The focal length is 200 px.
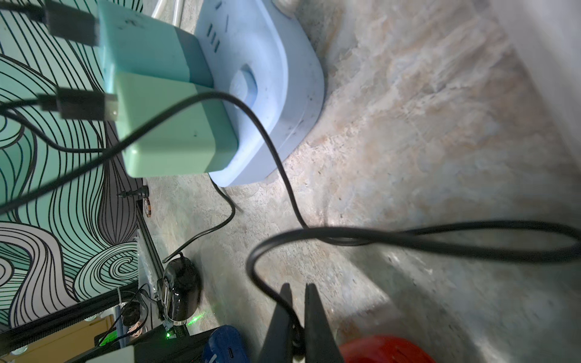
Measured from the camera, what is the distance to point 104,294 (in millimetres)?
547

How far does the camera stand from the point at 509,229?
0.06 meters

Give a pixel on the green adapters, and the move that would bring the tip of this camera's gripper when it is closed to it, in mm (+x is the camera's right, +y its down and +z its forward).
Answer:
(175, 132), offset (-53, -70, -6)

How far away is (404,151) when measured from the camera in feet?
0.26

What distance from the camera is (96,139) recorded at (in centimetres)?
38.4

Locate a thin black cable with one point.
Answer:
(408,239)

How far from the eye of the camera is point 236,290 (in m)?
0.19

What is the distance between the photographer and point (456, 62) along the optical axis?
0.220 feet

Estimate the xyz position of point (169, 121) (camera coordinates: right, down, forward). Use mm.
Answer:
(-55, -24, 89)

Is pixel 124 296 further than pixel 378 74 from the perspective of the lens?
Yes

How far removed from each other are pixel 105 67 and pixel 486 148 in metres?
0.15

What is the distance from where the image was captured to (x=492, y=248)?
0.217 feet

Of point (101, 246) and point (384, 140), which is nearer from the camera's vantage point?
point (384, 140)

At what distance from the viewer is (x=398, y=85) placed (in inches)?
3.12

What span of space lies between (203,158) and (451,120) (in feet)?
0.34

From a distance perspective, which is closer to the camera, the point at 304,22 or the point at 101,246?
the point at 304,22

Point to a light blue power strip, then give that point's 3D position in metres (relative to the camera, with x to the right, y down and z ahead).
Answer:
[273,78], at (-0.009, -0.040, 0.087)

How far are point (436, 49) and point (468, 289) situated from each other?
79mm

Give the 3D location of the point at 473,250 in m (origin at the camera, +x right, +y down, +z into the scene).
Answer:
(0.061, 0.023, 0.069)

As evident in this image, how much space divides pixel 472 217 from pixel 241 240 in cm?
15.2
